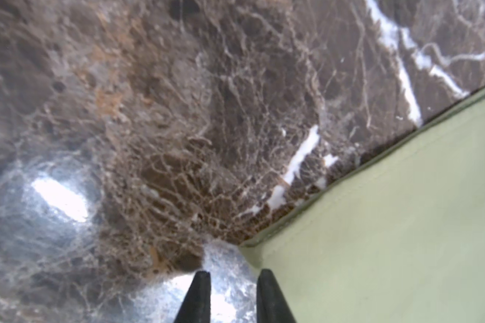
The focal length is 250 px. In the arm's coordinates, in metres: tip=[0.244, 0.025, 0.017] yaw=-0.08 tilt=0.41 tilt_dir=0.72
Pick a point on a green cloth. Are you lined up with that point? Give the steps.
Green cloth: at (431, 265)
Where the gripper would land: (222, 266)
Gap right in the picture ≈ 0.129 m
Gap up in the picture ≈ -0.026 m
Picture right, in the arm's axes = (cos(yaw), sin(yaw)) = (cos(-0.08), sin(-0.08)) = (0.997, -0.080)
Picture up, in the arm's axes = (-sin(yaw), cos(yaw)) = (0.080, 0.997)
Move = gap right × picture right + gap up × picture up = 0.129 × (0.997, -0.080) + (-0.026) × (0.080, 0.997) = (0.127, -0.036) m
Target = tip + move = (0.244, 0.025) + (0.127, -0.036) = (0.371, -0.011) m
Length of the move = √(0.127² + (-0.036)²) = 0.132 m
Lined up (within 0.02 m)? 0.132 ≥ 0.02, so no
